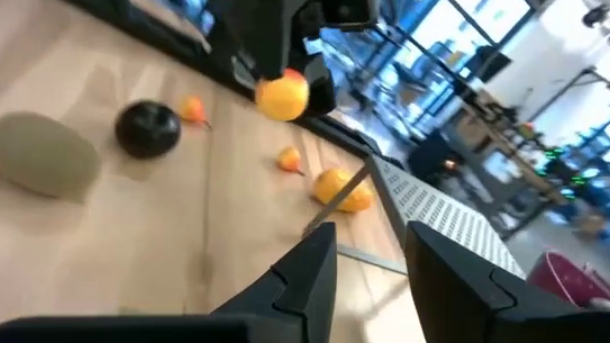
Someone behind the camera has a finger on the dark round fruit at column 147, row 123. Should I tell them to slide it left or right to reach the orange ball at column 282, row 92?
right
Reading the picture like a line of English text, which of the orange ball at column 282, row 92 or the dark round fruit at column 147, row 123 would you reach last?
the orange ball
If the camera faces along -z, as in OpenGL, which would have the smaller z coordinate, the orange ball at column 282, row 92 or the dark round fruit at column 147, row 123?
the dark round fruit
